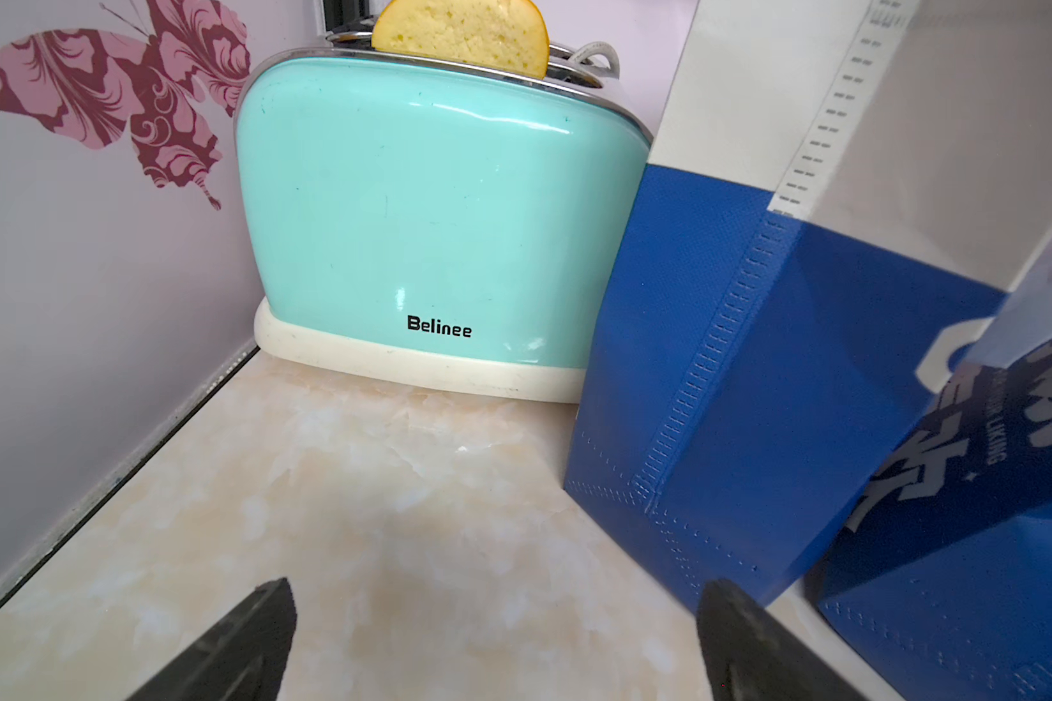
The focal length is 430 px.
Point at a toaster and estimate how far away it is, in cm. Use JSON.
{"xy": [441, 184], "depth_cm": 21.6}
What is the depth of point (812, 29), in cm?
12.3
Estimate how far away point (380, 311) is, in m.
0.27
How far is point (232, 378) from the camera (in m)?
0.30
